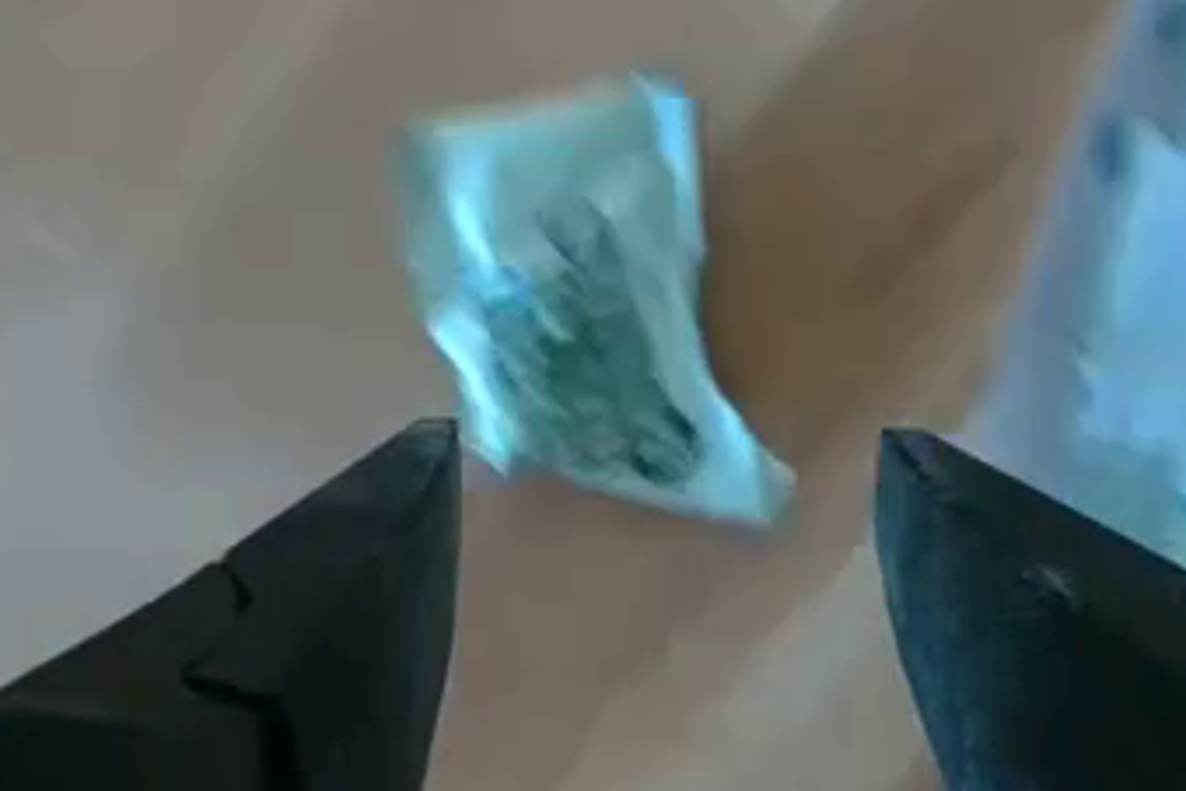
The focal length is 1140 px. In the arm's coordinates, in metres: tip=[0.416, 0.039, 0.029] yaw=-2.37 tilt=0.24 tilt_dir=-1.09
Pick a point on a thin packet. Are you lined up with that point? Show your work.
Thin packet: pixel (554, 225)
Spot straight below the gripper: (658, 435)
Error right in the picture: about -0.012 m
Error up in the picture: about 0.025 m
Picture right, in the arm's axes = (cos(yaw), sin(yaw)) = (cos(-2.37), sin(-2.37)) = (-0.717, -0.697)
Picture up, in the arm's axes = (-sin(yaw), cos(yaw)) = (0.697, -0.717)
Move = error right * picture right + error up * picture up = -0.012 * (-0.717, -0.697) + 0.025 * (0.697, -0.717) = (0.026, -0.010) m
Target = tip + move = (0.416, 0.039) + (0.026, -0.010) = (0.442, 0.029) m
Distance to move = sqrt(0.026^2 + (-0.010)^2) = 0.028 m
Lined up (within 0.02 m)? 0.028 >= 0.02, so no
